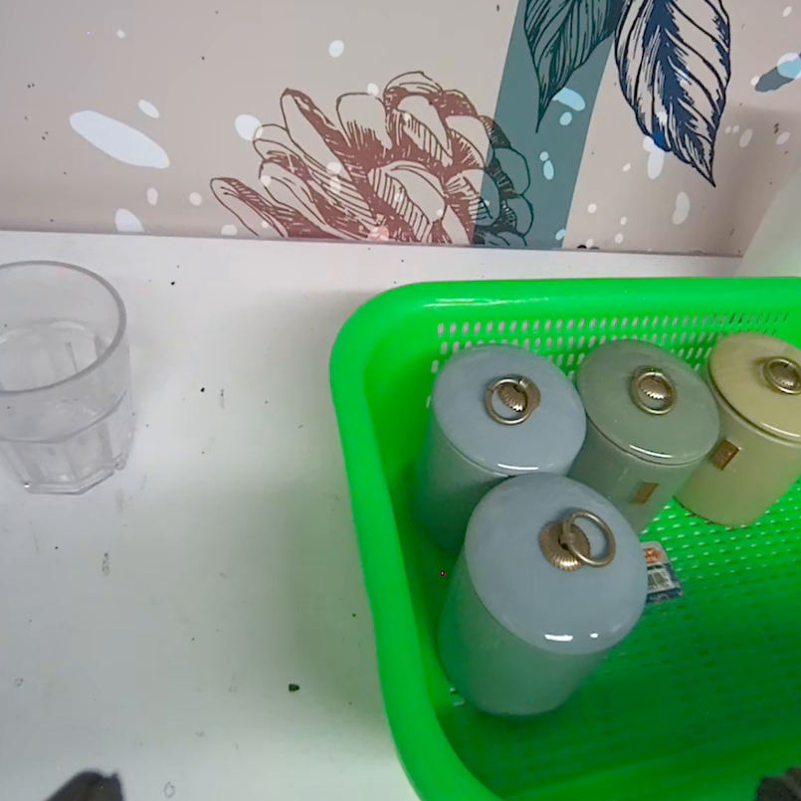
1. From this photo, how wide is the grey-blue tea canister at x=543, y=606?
Side to side, the width of the grey-blue tea canister at x=543, y=606 is about 2.8 inches.
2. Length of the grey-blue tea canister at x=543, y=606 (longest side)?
The true length of the grey-blue tea canister at x=543, y=606, not its pixel size, is 3.9 inches.
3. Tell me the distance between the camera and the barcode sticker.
The camera sees the barcode sticker at a depth of 15.5 inches.
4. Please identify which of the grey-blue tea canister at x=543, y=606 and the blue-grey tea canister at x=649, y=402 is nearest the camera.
Comparing how far the grey-blue tea canister at x=543, y=606 and the blue-grey tea canister at x=649, y=402 are from the camera, the nearer is the grey-blue tea canister.
